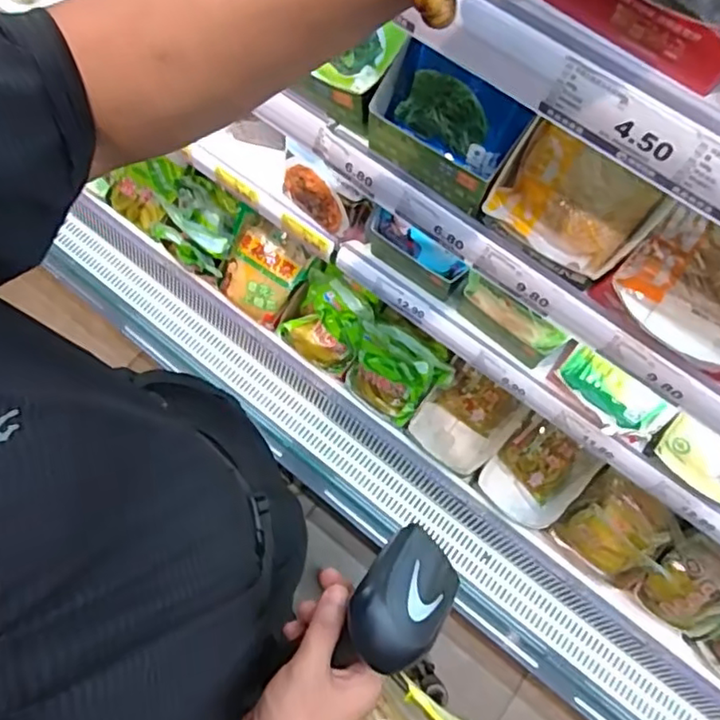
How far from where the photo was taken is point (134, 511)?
338mm

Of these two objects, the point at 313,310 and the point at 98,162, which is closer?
the point at 98,162

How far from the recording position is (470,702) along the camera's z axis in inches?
56.04

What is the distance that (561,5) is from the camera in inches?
13.82

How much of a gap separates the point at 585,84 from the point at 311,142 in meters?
0.344

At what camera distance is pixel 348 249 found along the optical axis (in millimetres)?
892

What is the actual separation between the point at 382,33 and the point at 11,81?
385 mm

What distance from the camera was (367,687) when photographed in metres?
0.442

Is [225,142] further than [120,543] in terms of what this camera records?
Yes

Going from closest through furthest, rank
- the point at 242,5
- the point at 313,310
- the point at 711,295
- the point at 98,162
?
the point at 242,5 < the point at 98,162 < the point at 711,295 < the point at 313,310

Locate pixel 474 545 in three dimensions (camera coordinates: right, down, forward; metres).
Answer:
(0.217, 0.351, 1.188)

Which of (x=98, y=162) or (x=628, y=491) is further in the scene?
(x=628, y=491)

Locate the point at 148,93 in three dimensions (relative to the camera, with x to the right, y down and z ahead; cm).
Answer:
(-11.3, -14.3, 31.7)

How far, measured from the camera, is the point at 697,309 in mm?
562

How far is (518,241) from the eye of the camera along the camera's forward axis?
1.828 ft

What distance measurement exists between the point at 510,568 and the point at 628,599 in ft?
0.664

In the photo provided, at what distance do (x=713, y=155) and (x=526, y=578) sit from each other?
0.974 meters

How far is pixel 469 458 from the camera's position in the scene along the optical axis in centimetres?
111.7

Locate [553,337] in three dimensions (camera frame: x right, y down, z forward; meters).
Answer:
(0.239, -0.031, 0.761)

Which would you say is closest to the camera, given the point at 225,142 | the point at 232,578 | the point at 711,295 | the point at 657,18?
the point at 657,18

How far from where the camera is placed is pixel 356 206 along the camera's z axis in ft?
2.653

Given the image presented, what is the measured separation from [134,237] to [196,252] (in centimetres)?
24.1
